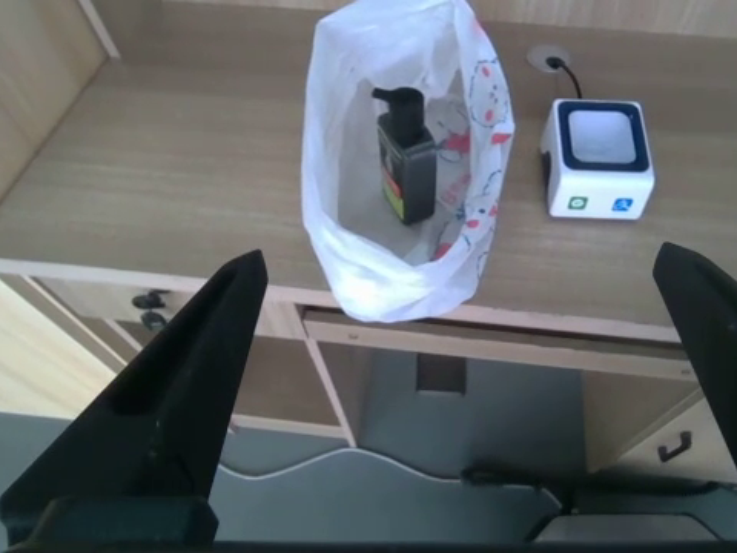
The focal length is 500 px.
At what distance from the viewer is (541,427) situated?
3.631ft

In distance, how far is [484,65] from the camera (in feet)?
1.686

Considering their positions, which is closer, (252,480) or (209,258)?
(209,258)

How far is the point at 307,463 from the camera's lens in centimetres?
110.9

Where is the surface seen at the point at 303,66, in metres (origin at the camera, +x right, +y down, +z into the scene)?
(-0.086, -0.279, 0.694)

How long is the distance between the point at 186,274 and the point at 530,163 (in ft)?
1.270

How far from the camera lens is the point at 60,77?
0.646 m

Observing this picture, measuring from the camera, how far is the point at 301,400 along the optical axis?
1059 mm

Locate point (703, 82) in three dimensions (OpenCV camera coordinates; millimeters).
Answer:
(440, -256, 638)

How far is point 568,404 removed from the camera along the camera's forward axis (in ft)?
3.702

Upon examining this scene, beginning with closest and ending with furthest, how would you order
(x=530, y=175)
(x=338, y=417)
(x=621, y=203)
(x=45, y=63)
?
(x=621, y=203) → (x=530, y=175) → (x=45, y=63) → (x=338, y=417)

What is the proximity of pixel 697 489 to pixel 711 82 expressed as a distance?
807 millimetres

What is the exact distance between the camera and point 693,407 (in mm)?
644

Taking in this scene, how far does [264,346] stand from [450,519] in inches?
21.05

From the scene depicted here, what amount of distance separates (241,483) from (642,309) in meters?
0.924

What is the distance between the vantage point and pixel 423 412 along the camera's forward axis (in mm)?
1148

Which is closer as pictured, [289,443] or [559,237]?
[559,237]

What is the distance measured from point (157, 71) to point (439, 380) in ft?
2.721

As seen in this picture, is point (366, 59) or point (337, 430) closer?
point (366, 59)

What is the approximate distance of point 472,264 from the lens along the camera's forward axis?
0.452 metres

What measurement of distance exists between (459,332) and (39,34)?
1.910 feet

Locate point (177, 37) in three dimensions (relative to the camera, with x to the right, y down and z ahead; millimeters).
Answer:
(-267, -335, 744)

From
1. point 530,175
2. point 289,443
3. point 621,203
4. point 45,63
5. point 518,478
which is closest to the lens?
point 621,203
